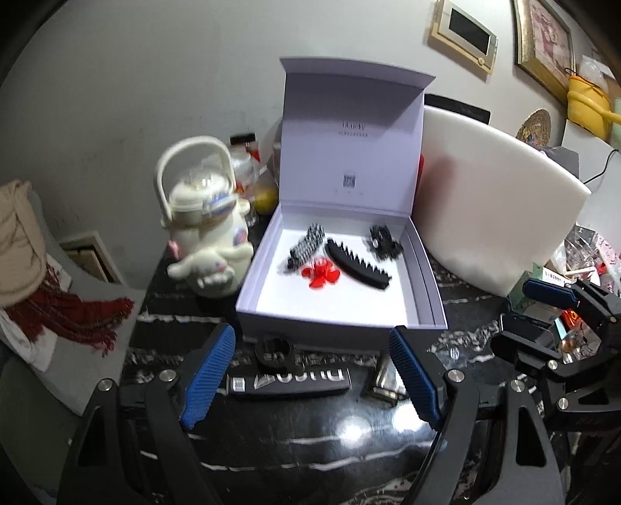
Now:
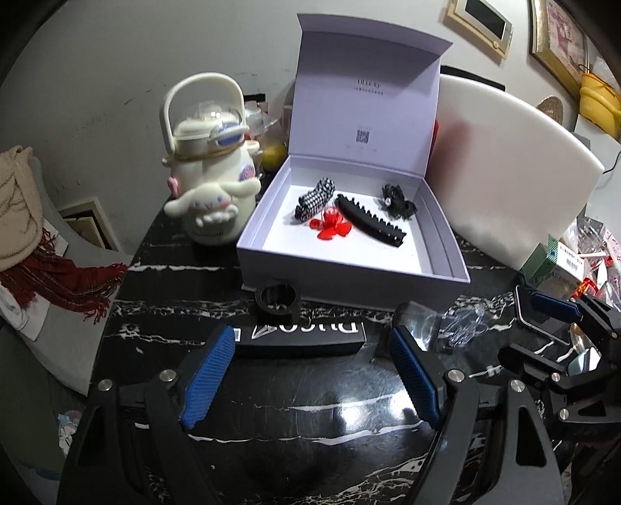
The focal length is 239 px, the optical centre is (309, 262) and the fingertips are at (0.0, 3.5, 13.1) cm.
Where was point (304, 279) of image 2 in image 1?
[297, 332]
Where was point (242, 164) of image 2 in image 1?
[235, 228]
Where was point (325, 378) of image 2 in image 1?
[318, 416]
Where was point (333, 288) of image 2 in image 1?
[324, 338]
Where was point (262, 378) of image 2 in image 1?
[265, 417]
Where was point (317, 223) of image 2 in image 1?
[308, 271]
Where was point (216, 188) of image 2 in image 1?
[213, 254]
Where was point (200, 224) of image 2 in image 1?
[201, 285]
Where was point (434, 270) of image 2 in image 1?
[419, 314]
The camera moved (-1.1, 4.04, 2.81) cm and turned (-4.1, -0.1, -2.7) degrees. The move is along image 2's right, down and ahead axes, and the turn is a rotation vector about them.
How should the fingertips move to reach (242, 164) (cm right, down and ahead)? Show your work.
Same point in image 1: (235, 228)
Lens distortion: too large to triangulate
Depth ≈ 22.1 cm
Right of the camera ≈ -6.8 cm
Down from the camera ≈ -9.9 cm
From the fingertips = (right, down, depth) - fingertips = (-6.8, -9.9, 22.1) - (0.0, 3.5, 13.1) = (-6.8, -13.4, 9.0) cm
Between the fingers? no
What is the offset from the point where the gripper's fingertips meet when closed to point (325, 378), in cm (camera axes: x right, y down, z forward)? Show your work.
Same point in image 1: (318, 416)
Lens distortion: too large to triangulate
Depth ≈ 18.4 cm
Right of the camera ≈ 1.3 cm
Down from the camera ≈ 9.8 cm
From the fingertips = (right, down, depth) - fingertips = (1.3, 9.8, 18.4) - (0.0, 3.5, 13.1) = (1.3, 6.3, 5.3) cm
Between the fingers? no
